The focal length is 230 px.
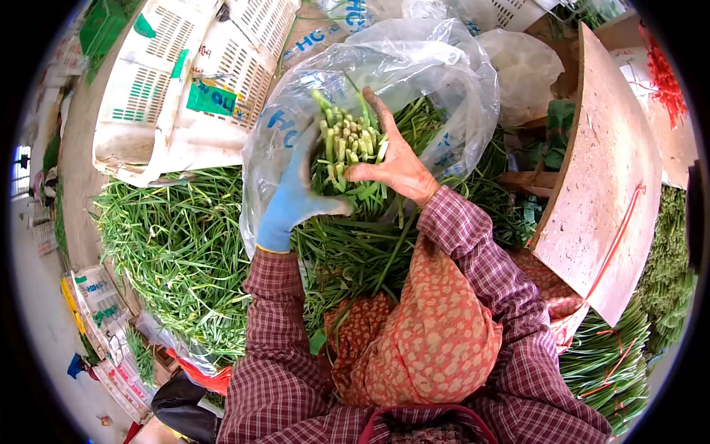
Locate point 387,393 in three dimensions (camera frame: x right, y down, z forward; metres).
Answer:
(0.036, 0.217, 0.215)

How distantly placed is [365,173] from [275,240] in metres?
0.154

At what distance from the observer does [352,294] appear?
1.553 ft

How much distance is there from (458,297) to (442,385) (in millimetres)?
91

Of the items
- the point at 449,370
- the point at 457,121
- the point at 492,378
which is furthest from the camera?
the point at 457,121

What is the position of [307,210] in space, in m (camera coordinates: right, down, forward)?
(-0.062, -0.008, 0.275)

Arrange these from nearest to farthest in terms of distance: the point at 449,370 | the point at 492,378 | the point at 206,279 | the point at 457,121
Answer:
the point at 449,370, the point at 492,378, the point at 457,121, the point at 206,279

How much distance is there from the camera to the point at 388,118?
0.886 feet

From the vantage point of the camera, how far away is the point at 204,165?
1.330 ft

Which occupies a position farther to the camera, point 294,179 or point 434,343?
point 294,179

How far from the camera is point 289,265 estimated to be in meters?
0.319

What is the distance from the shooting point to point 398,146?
273mm

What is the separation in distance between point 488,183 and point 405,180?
0.349 m

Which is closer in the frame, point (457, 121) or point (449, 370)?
point (449, 370)

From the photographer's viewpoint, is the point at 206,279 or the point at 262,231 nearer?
the point at 262,231

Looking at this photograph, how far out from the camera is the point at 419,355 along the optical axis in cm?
17.3

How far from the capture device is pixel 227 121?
0.413 m

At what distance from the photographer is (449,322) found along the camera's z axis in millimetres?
178

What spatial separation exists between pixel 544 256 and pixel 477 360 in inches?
5.26

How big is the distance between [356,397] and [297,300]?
190mm

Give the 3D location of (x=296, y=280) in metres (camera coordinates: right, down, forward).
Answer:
(-0.095, 0.100, 0.336)

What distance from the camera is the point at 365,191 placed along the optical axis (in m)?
0.282

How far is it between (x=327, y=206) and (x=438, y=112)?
0.372 m
